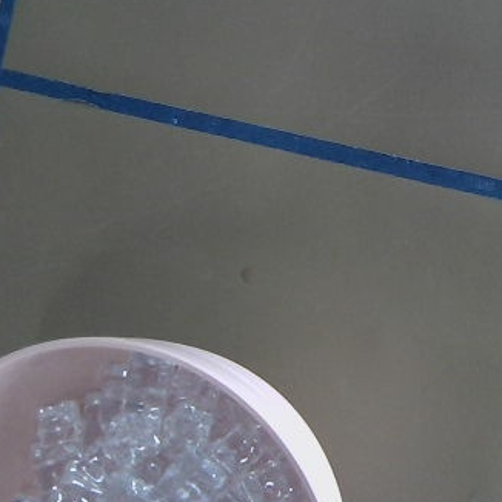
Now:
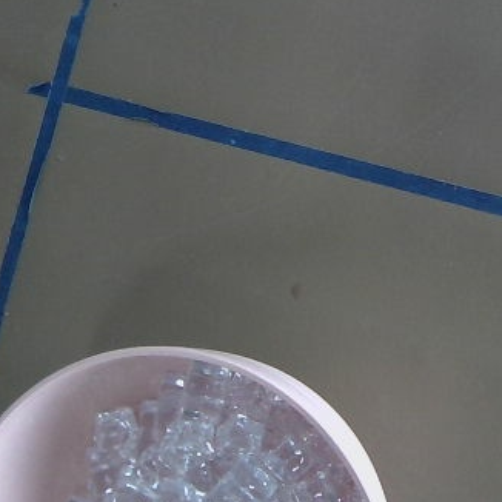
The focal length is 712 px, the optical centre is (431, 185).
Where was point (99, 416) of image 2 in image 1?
[41, 410]
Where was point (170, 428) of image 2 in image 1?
[114, 421]
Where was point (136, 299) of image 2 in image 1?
[81, 288]
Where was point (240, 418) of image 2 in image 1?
[188, 408]
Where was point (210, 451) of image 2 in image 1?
[156, 444]
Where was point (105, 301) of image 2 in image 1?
[49, 291]
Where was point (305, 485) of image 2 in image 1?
[256, 475]
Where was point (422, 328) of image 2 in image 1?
[377, 309]
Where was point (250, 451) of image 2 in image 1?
[198, 443]
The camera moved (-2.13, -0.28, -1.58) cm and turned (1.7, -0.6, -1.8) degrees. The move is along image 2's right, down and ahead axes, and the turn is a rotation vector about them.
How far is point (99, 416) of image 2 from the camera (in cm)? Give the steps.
Same point in image 1: (41, 410)
Lens distortion: small
Corrected for the turn = (41, 410) rotated by (-1.7, 0.6, 1.8) degrees = (40, 420)
Parallax in x = 40 - 99 = -59 px
Pixels from centre = 40 - 431 = -391 px
Depth = (focal length * move right - pixels from centre * move ahead) / parallax = (712 * (-2.13) - (-391) * (-1.58)) / (-59) = (-1516.56 - 617.78) / (-59) = -2134.34 / (-59) = 36.2 cm
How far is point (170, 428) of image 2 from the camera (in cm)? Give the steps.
Same point in image 1: (114, 421)
Lens distortion: small
Corrected for the turn = (114, 421) rotated by (-1.7, 0.6, 1.8) degrees = (112, 433)
Parallax in x = 112 - 170 = -58 px
Pixels from centre = 112 - 431 = -319 px
Depth = (focal length * move right - pixels from centre * move ahead) / parallax = (712 * (-2.13) - (-319) * (-1.58)) / (-58) = (-1516.56 - 504.02) / (-58) = -2020.58 / (-58) = 34.8 cm
